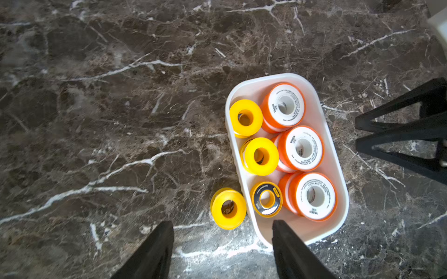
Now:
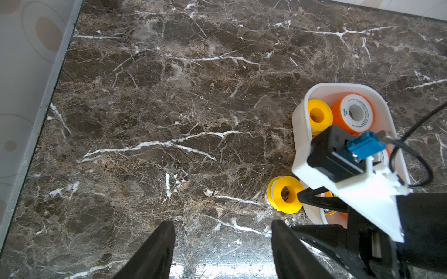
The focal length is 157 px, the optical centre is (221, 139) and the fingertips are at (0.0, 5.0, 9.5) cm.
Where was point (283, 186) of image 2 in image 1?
[222, 202]
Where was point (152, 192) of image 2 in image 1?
[78, 250]
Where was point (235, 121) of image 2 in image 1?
[162, 141]
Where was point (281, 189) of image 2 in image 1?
[221, 206]
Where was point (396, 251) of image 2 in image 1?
out of view
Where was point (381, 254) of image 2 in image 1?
out of view
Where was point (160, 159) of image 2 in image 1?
[79, 210]
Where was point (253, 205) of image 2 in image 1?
[198, 227]
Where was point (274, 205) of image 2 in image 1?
[217, 223]
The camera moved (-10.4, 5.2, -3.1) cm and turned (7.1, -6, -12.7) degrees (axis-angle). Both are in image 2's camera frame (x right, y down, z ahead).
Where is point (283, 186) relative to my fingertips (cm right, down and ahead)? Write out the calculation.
In image 1: (222, 202)
Lens distortion: small
With the camera's turn undone = (222, 202) rotated by (-7.1, 6, 12.7) degrees = (222, 226)
Parallax in x = 222 - 283 = -61 px
Pixels from centre = 222 - 221 = 1 px
Depth = (focal length * move right - pixels from centre * move ahead) / parallax = (157 * (-10.4) - 1 * (-3.1)) / (-61) = (-1632.8 - (-3.1)) / (-61) = -1629.7 / (-61) = 26.7 cm
Right of the camera: about 10.5 cm
Down from the camera: about 7.5 cm
Offset = (right, down, depth) - fingertips = (10.5, 7.5, 26.7) - (0.0, 5.0, 9.5) = (10.5, 2.5, 17.2) cm
If I closed now, would that point be between the fingertips? no
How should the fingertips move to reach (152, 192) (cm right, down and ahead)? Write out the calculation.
In image 1: (78, 250)
Lens distortion: small
With the camera's turn undone = (78, 250) rotated by (-7.1, 6, 12.7) degrees = (74, 236)
Parallax in x = 74 - 152 = -78 px
Pixels from centre = 74 - 221 = -147 px
Depth = (focal length * move right - pixels from centre * move ahead) / parallax = (157 * (-10.4) - (-147) * (-3.1)) / (-78) = (-1632.8 - 455.7) / (-78) = -2088.5 / (-78) = 26.8 cm
Right of the camera: about -11.8 cm
Down from the camera: about 8.6 cm
Offset = (right, down, depth) - fingertips = (-11.8, 8.6, 26.8) - (0.0, 5.0, 9.5) = (-11.8, 3.6, 17.3) cm
If I closed now, would that point be between the fingertips? no
